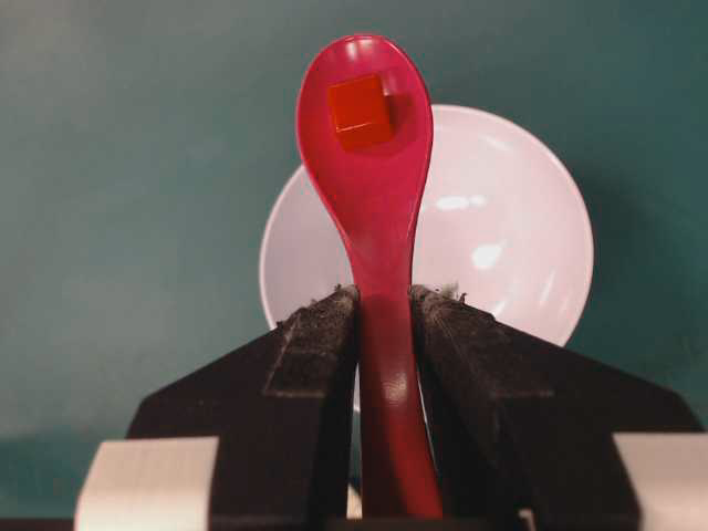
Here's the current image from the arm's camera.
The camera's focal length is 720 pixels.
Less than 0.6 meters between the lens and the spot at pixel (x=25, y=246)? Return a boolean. True
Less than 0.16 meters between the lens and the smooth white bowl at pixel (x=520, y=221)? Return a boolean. False
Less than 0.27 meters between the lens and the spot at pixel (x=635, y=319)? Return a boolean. False
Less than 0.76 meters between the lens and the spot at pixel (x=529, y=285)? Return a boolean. True
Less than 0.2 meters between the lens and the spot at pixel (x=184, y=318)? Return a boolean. False
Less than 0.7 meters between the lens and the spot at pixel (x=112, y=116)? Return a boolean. True
